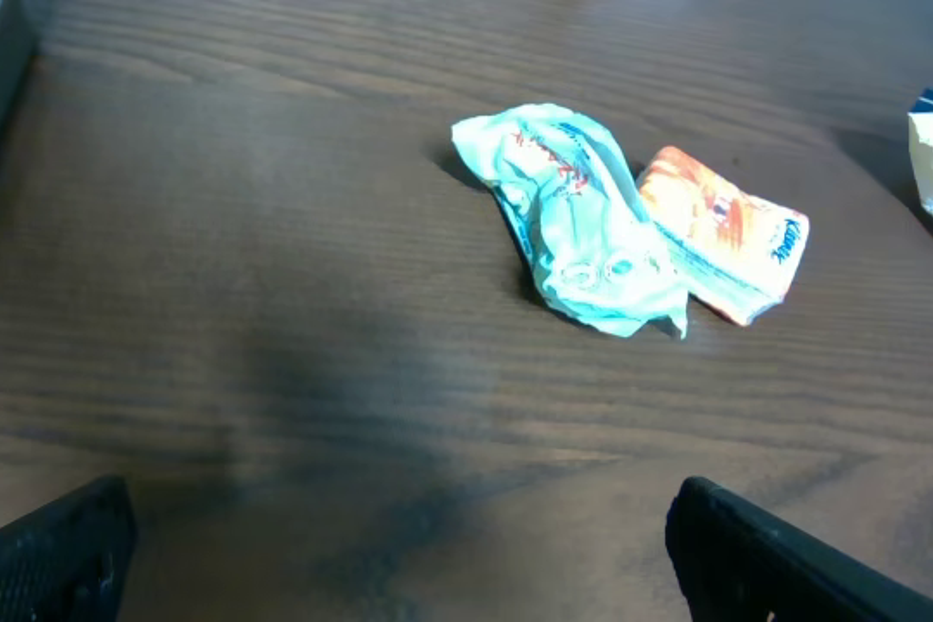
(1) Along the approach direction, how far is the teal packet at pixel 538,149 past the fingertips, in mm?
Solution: 161 mm forward.
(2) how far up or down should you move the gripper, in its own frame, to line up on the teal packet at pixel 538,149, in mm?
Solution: 32 mm up.
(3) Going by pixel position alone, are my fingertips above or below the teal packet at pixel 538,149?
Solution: Below.
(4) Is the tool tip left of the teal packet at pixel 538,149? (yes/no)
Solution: yes
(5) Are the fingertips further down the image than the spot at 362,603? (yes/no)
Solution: No.
